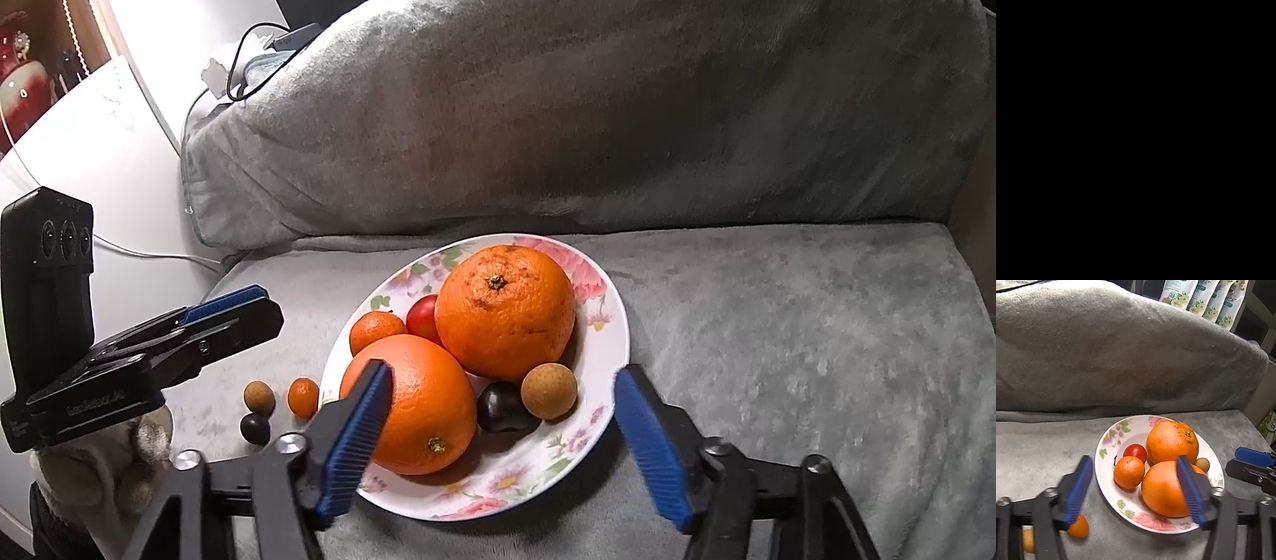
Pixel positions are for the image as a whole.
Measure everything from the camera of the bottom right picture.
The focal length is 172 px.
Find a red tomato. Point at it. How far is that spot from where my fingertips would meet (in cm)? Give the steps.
Where the fingertips would meet: pixel (1134, 458), depth ≈ 13.1 cm
Red tomato: pixel (1135, 452), depth ≈ 20.9 cm
Forward = object depth - fingertip depth = 20.9 - 13.1 = 7.8 cm
Right of the fingertips ≈ 0.1 cm
Down from the fingertips ≈ 1.2 cm
Straight-line distance = √(forward² + right² + down²) = √(7.8² + 0.1² + 1.2²) = 7.9 cm
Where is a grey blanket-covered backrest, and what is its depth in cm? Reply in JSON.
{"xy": [1082, 345], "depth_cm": 18.5}
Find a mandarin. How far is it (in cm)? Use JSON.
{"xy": [1129, 472], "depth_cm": 17.1}
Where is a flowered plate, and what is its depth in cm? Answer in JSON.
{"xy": [1107, 452], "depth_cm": 20.5}
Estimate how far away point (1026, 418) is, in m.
0.228
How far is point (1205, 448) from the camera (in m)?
0.250
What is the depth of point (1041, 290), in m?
0.134
